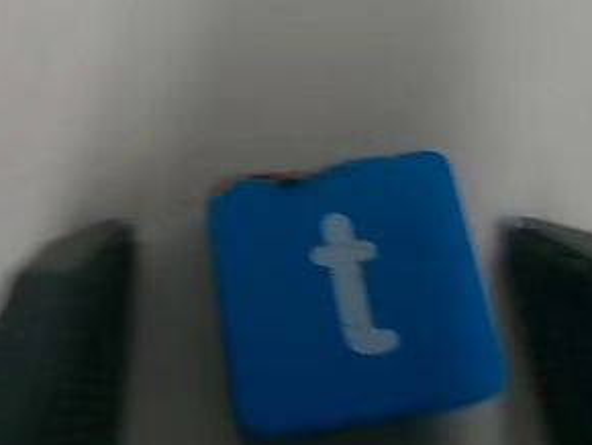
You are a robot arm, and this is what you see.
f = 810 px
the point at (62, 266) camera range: 86 millimeters
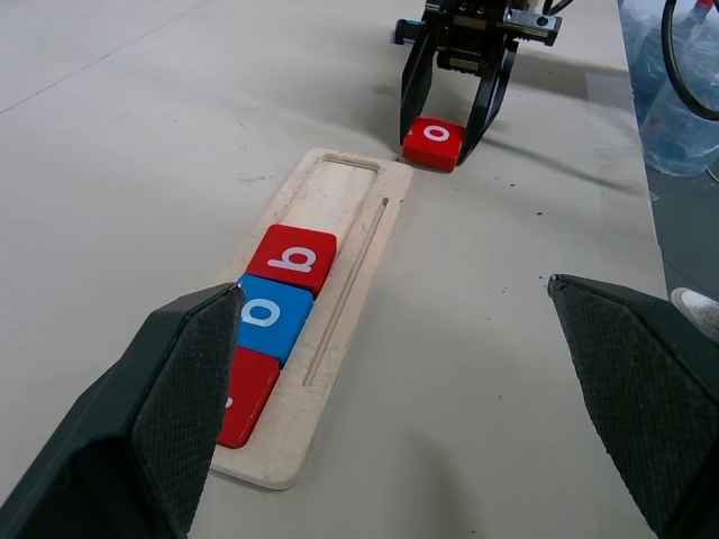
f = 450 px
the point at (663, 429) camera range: 67 millimeters
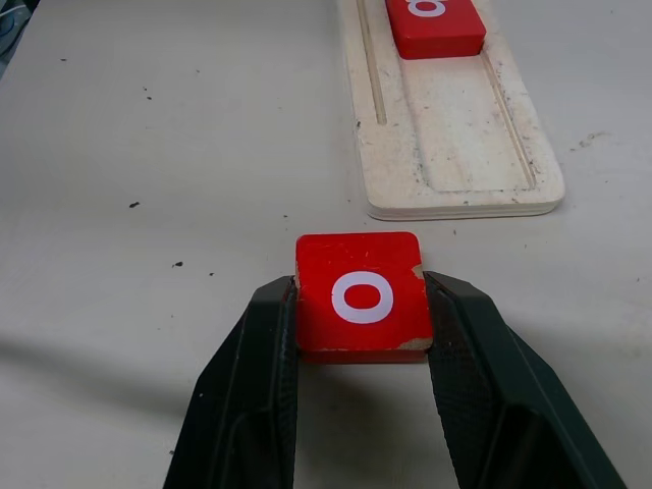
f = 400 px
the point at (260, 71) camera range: 140 millimeters
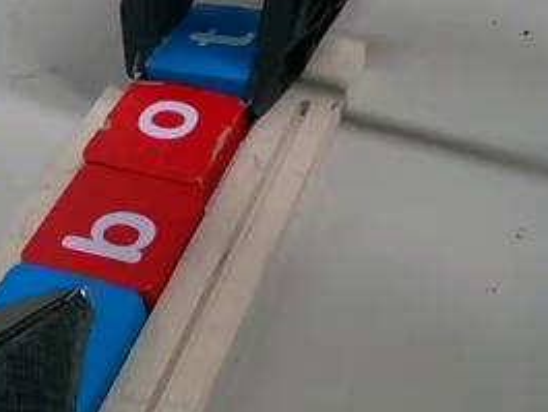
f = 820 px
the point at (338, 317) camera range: 171 millimeters
